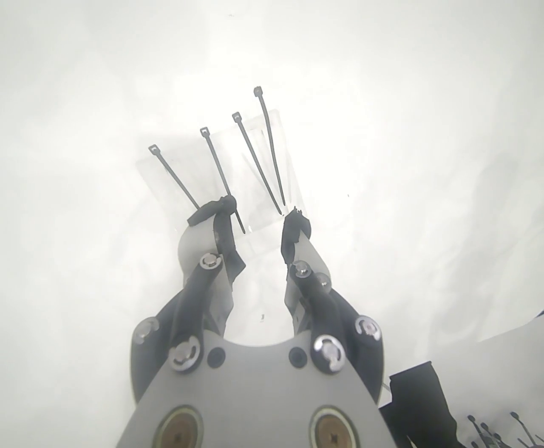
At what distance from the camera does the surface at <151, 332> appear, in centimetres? Roughly 7.0cm
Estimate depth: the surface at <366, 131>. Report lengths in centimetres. Roughly 17.9cm
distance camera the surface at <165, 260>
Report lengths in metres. Roughly 0.181m
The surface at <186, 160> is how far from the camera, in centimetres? Roughly 15.7cm
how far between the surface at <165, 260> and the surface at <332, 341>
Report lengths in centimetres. Roughly 16.6cm
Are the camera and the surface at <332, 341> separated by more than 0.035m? Yes
